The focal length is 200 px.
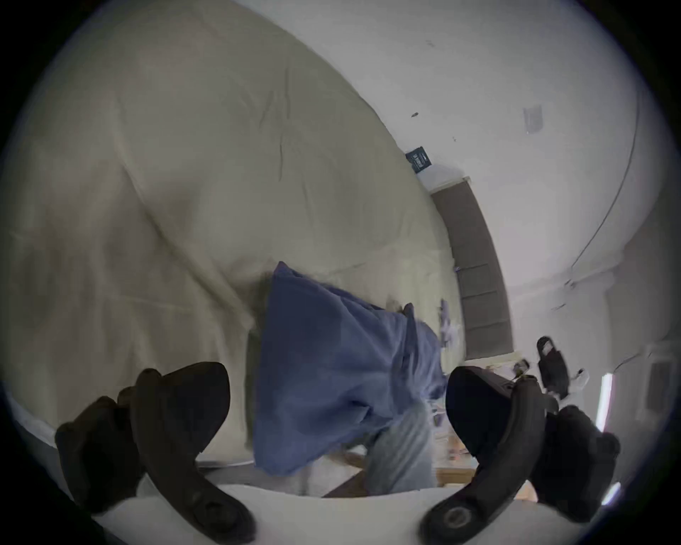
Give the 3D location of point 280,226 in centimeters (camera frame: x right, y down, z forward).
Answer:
(-5.5, -4.3, 17.5)

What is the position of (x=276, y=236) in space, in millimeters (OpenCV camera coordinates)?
(-56, -33, 169)

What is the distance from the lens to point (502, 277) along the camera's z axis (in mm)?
833

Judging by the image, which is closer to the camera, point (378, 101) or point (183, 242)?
point (183, 242)

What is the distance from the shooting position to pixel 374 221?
13.71 inches

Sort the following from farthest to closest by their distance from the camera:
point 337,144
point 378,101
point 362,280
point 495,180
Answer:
1. point 495,180
2. point 378,101
3. point 337,144
4. point 362,280

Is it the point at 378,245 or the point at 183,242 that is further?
the point at 378,245

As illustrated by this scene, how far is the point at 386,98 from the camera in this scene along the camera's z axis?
0.760 meters

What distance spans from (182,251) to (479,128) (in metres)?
1.486

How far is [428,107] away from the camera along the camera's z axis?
0.779 m

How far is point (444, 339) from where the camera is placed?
66.1cm

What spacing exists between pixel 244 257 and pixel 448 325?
32.33 inches

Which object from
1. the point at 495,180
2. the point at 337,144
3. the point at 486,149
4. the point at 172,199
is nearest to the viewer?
the point at 172,199

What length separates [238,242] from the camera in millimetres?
138

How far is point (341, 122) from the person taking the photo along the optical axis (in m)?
0.364

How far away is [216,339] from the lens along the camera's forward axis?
109 millimetres

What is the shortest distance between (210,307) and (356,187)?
29.4cm

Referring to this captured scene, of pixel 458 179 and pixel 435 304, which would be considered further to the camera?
pixel 458 179

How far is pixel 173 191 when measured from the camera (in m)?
0.100

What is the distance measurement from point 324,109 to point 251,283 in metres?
0.385

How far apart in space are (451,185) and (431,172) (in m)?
0.170

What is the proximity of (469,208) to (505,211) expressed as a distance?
0.755m

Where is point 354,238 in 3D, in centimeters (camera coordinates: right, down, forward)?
(1.8, -4.8, 27.4)
